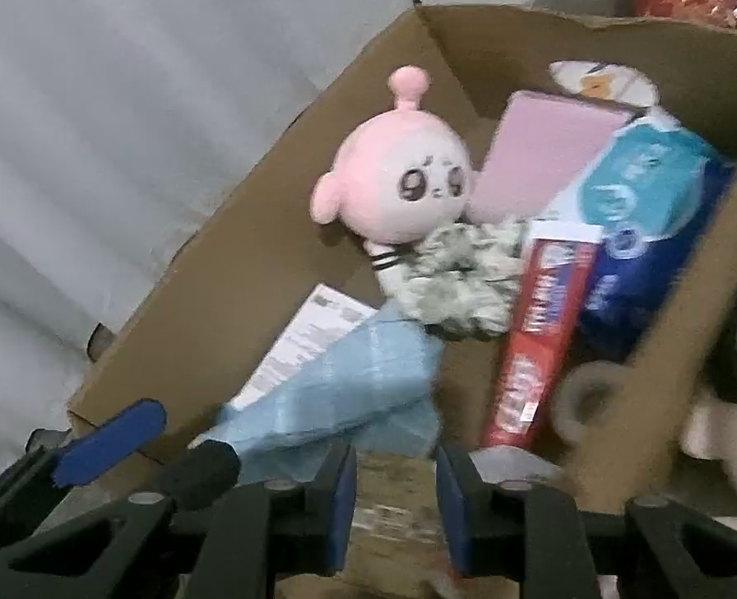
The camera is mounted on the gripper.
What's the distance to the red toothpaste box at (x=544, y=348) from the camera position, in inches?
12.1 inches.

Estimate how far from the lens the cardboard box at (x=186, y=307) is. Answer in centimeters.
39.5 centimeters.

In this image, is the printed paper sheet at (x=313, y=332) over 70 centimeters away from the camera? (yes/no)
No.

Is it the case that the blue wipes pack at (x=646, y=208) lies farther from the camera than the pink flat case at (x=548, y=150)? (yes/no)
No.

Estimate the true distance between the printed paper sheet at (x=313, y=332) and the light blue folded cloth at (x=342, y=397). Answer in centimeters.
9.2 centimeters.

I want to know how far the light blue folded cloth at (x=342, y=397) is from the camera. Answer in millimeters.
342 millimeters.

